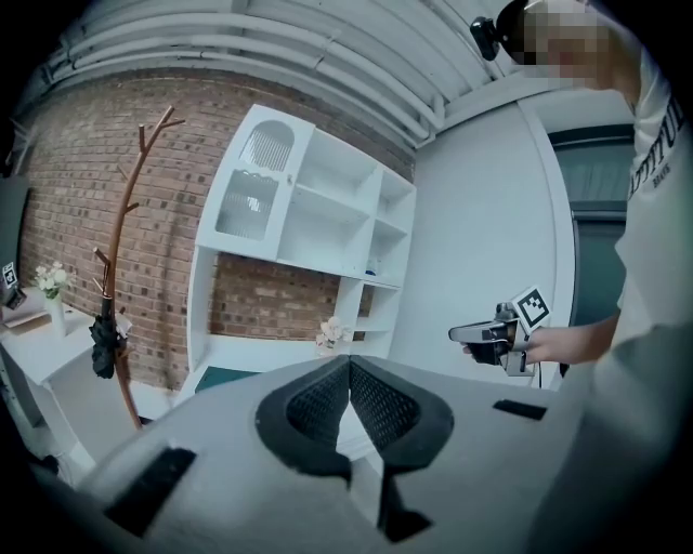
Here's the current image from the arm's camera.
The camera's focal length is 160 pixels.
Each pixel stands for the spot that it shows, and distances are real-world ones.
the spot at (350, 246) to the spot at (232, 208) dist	0.60 m
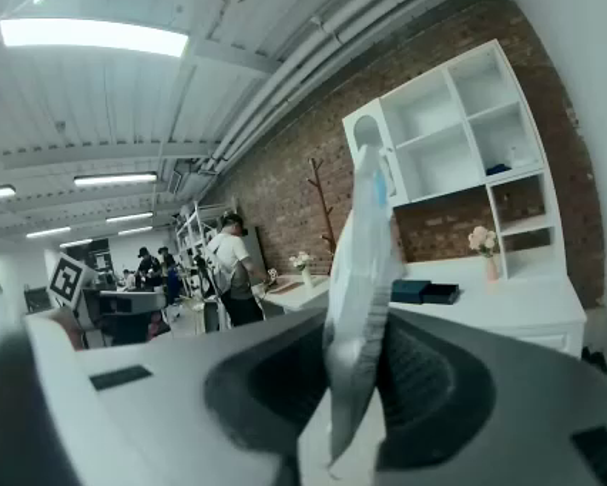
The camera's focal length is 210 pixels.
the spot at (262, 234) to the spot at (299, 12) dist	2.61 m
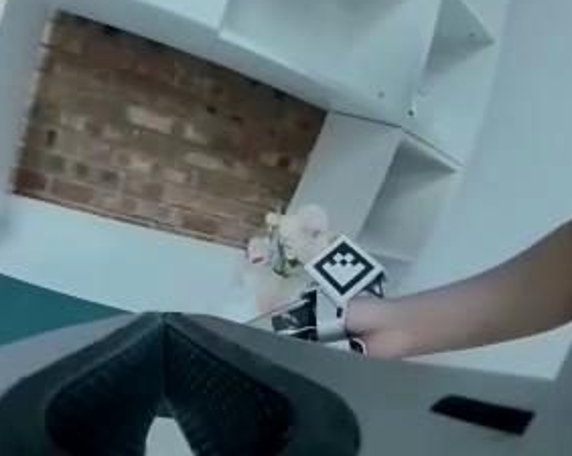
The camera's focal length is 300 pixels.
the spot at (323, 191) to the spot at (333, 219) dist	0.08 m
